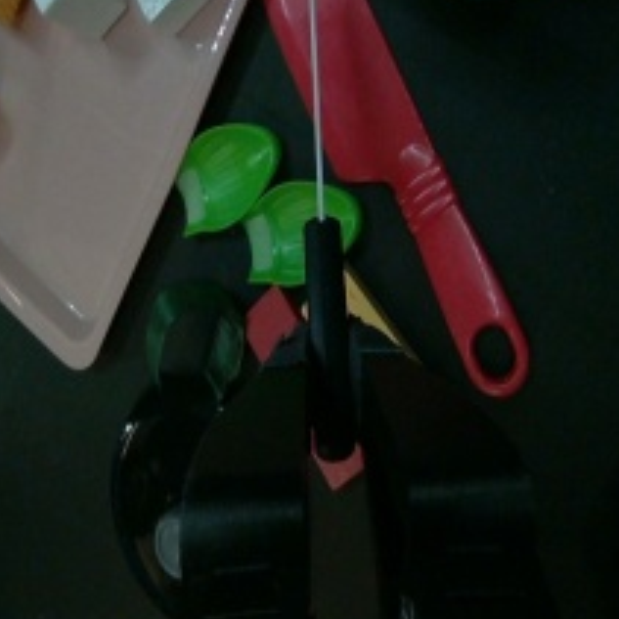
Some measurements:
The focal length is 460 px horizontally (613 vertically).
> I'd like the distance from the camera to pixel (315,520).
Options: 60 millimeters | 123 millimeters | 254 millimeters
254 millimeters
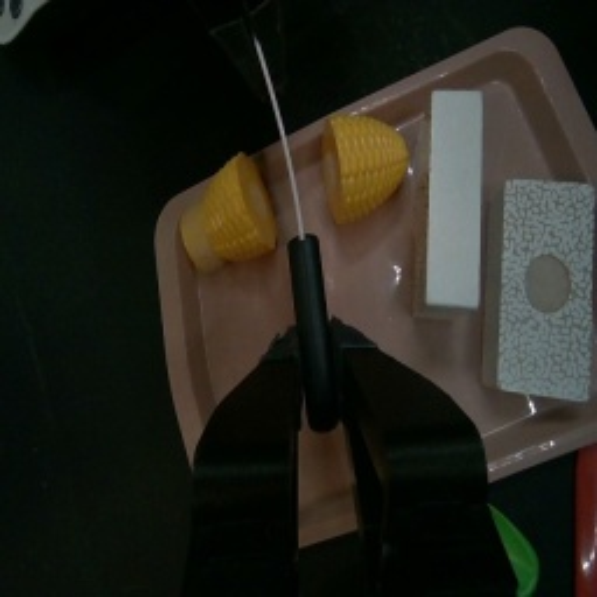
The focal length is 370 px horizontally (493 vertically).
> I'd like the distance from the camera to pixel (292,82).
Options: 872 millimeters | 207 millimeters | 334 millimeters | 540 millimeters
207 millimeters
